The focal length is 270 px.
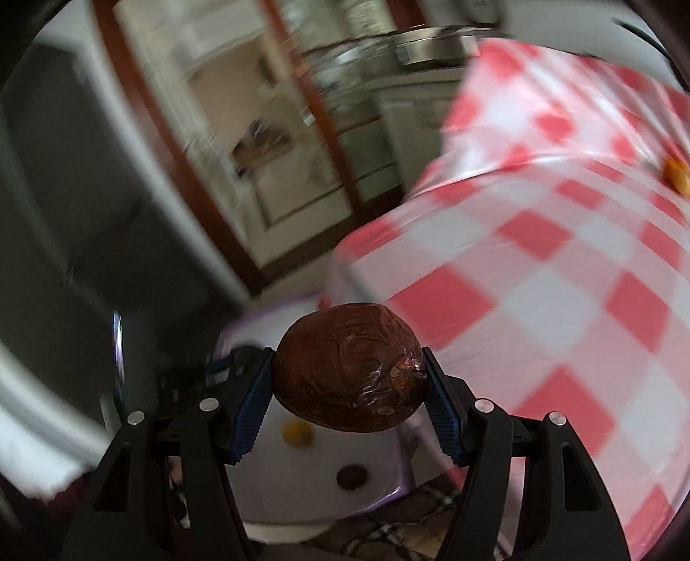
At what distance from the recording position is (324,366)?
98mm

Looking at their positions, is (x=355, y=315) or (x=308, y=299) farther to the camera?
(x=308, y=299)

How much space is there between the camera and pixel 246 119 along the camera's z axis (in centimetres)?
207.7

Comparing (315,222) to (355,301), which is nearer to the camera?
(355,301)

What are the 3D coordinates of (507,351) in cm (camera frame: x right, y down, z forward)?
(9.3, 3.8, 13.0)

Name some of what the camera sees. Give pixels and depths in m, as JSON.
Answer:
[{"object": "white box", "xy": [276, 319], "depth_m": 0.437}]

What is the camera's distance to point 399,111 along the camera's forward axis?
986 mm

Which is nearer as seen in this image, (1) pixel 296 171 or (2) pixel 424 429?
(2) pixel 424 429

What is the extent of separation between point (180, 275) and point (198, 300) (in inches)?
7.37

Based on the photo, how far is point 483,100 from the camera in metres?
0.228

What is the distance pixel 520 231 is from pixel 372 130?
141.6cm

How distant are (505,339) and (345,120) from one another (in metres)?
1.457

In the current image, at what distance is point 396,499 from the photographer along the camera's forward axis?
0.191 m

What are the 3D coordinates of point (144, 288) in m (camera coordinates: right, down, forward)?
(-0.964, 0.010, 0.996)

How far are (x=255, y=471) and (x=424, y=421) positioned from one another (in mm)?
321

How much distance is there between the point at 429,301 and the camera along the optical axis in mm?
176

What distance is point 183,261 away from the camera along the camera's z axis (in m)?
1.175

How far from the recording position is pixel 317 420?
99mm
